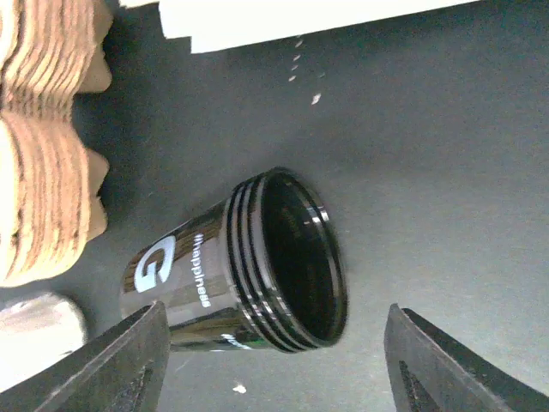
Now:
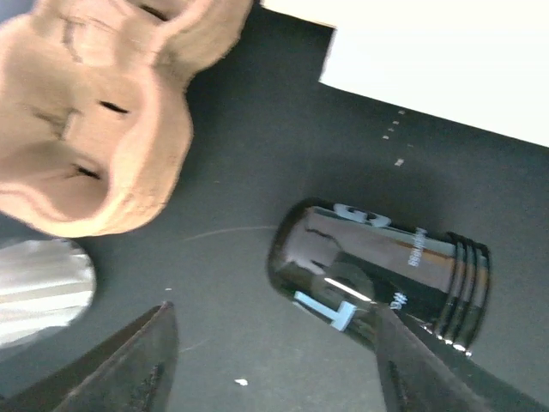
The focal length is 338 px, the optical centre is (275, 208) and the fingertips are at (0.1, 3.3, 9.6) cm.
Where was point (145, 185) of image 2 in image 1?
[35, 220]
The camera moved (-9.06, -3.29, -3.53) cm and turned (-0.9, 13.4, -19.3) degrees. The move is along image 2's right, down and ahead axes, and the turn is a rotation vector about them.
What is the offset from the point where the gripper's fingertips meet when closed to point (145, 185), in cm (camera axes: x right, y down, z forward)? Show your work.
Same point in image 1: (35, 220)
Lens distortion: small
Without the rotation = (35, 220) rotated by (0.9, -13.4, 19.3) degrees = (-96, 103)
Parallax in x = -96 - 145 = -241 px
Pixels from centre = -96 - 275 = -371 px
Depth = (focal length * move right - pixels from centre * move ahead) / parallax = (338 * (-9.06) - (-371) * (-3.53)) / (-241) = (-3062.28 - 1309.63) / (-241) = -4371.91 / (-241) = 18.1 cm
Right of the camera = (x - centre x) * depth / focal length = (145 - 275) * 18.1 / 338 = -7.0 cm
Down from the camera = (y - centre y) * depth / focal length = (185 - 208) * 18.1 / 338 = -1.2 cm
From the fingertips = (right, down, depth) - fingertips = (-7.0, -1.2, 18.1) - (0.1, 3.3, 9.6) = (-7.1, -4.5, 8.5) cm
Would the fingertips close on that exact spot? no
